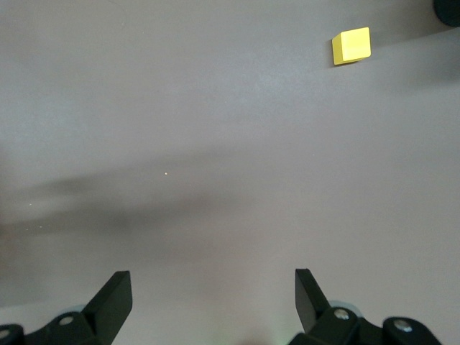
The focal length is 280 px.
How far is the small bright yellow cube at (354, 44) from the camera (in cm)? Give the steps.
Real size ≈ 6.3 cm
Edges: (333, 49), (369, 42)
Size in the image = sqrt((369 - 333)^2 + (49 - 42)^2) = 37 px
Depth = focal length * real size / size in the image = 280 * 6.3 / 37 = 47.7 cm
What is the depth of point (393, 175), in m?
0.58
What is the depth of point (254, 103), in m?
0.56
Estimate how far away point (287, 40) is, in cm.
53.3
